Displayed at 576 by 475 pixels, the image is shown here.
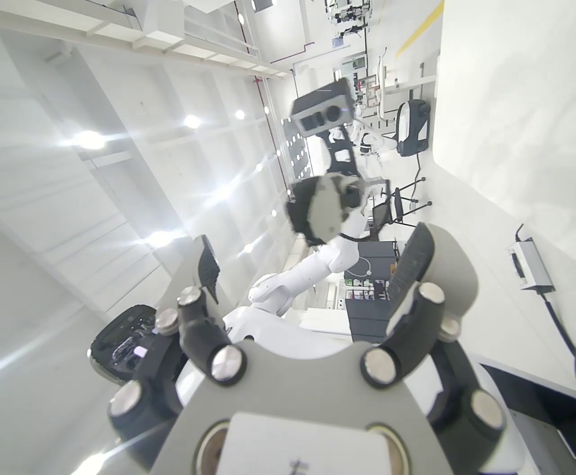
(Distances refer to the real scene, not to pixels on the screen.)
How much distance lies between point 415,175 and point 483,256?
62.87 inches

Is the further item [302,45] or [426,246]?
[302,45]

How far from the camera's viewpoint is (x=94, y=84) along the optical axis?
2747 mm

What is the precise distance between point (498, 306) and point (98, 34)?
16.851 ft

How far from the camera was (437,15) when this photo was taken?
194.8 centimetres

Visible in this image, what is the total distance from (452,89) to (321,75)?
23.477 feet

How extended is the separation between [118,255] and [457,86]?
4.015 metres

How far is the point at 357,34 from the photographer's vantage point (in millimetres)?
5557

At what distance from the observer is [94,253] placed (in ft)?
8.706

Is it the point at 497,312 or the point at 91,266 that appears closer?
the point at 497,312

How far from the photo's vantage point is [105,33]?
2568mm

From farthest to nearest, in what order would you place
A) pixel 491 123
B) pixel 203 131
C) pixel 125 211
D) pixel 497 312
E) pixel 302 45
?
pixel 302 45 > pixel 203 131 > pixel 125 211 > pixel 497 312 > pixel 491 123

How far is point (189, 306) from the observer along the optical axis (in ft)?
0.279

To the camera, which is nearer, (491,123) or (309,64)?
(491,123)

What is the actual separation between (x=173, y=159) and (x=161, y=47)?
1.808 meters

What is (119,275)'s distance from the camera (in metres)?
2.931

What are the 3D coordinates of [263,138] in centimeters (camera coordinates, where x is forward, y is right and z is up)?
(680.7, -141.0, 285.5)

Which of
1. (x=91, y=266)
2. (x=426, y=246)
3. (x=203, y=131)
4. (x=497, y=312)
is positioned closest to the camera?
(x=426, y=246)

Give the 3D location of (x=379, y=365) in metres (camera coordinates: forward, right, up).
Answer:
(0.061, 0.023, -0.044)

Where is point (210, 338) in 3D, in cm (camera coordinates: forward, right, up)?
(7.3, -3.5, -4.3)

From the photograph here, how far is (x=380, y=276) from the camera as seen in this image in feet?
11.978

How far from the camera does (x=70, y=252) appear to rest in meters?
2.418

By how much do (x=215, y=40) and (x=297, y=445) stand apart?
270.00 inches
